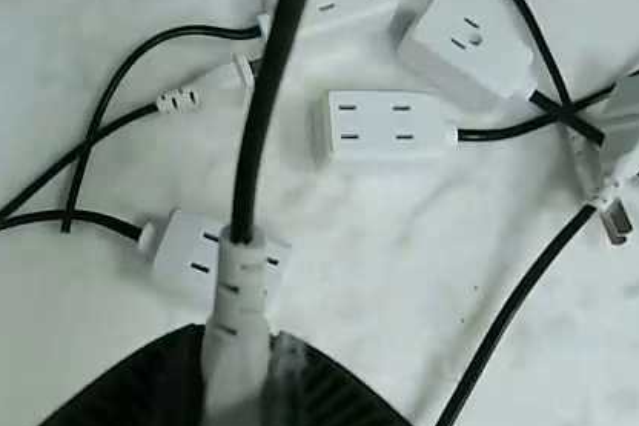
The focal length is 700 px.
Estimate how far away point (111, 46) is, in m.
0.29
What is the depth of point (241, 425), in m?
0.12
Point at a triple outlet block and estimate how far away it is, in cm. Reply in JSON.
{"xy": [389, 126], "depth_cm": 28.0}
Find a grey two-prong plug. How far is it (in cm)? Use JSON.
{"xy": [228, 425], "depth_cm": 12.2}
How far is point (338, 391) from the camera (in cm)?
11.5
